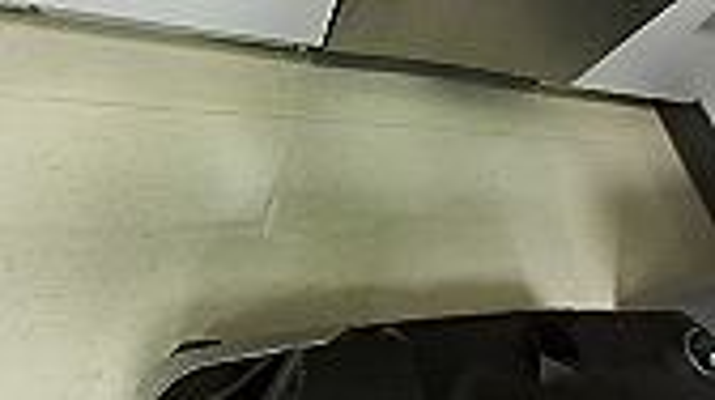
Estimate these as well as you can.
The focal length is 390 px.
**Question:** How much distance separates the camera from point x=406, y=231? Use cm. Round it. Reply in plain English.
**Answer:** 76 cm from the camera.

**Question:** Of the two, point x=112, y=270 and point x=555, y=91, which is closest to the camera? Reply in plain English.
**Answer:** That would be point x=112, y=270.

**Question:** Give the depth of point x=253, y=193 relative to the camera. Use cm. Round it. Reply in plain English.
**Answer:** Maybe 69 cm.

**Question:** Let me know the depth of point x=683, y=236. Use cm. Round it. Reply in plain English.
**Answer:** 105 cm.

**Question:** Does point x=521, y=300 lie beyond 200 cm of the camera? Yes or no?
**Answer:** no

